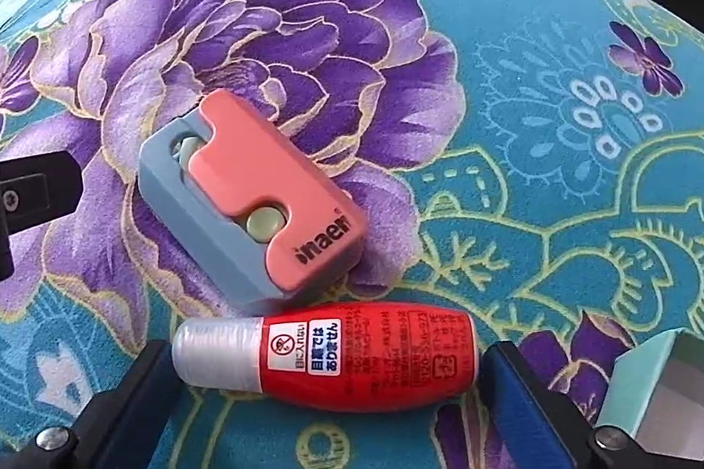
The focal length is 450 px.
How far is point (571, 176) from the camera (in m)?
0.14
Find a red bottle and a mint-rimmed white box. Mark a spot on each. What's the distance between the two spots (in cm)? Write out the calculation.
Red bottle: at (367, 358), depth ≈ 10.3 cm
Mint-rimmed white box: at (644, 384), depth ≈ 8.8 cm
Offset in the image plane ≈ 7.0 cm
Depth offset = 10.3 - 8.8 = 1.5 cm
Total distance = √(offset in the image plane² + depth offset²) = √(7.0² + 1.5²) = 7.2 cm
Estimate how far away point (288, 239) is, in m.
0.12
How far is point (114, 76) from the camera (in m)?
0.17
